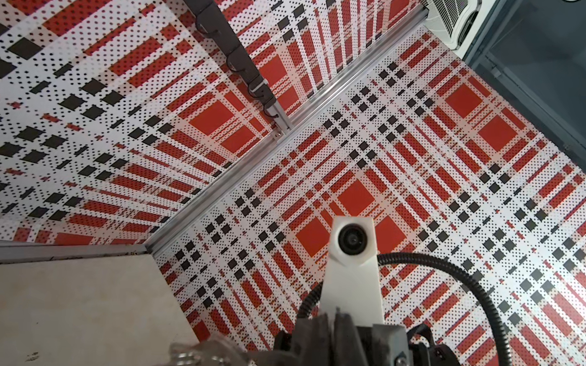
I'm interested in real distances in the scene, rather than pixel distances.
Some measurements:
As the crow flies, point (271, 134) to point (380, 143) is 29.2 centimeters.
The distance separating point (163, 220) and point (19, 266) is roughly 29.3 centimeters.
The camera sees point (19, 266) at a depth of 49.5 centimeters.
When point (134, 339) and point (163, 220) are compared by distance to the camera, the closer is point (134, 339).
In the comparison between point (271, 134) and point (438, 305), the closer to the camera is point (438, 305).
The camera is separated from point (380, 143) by 71.9 centimeters.
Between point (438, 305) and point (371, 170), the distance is 33.7 centimeters.
